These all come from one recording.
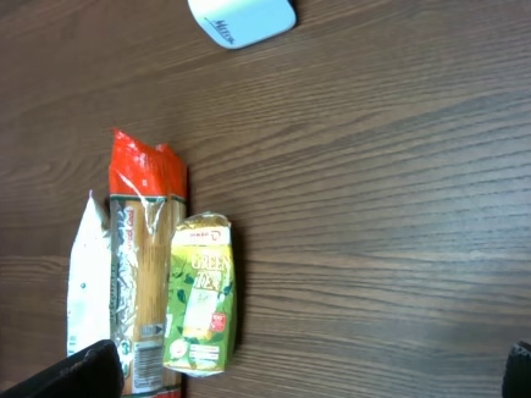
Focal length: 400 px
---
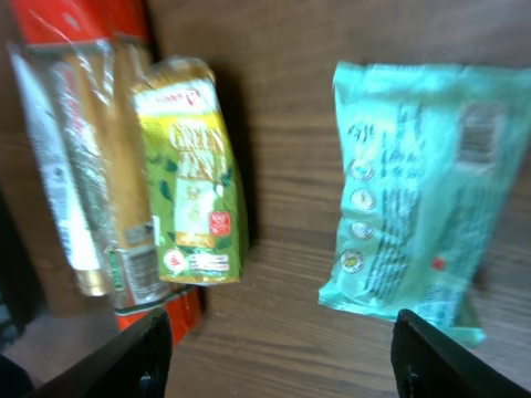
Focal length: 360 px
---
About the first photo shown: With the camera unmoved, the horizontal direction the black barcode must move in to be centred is right.
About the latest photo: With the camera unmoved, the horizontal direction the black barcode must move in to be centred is left.
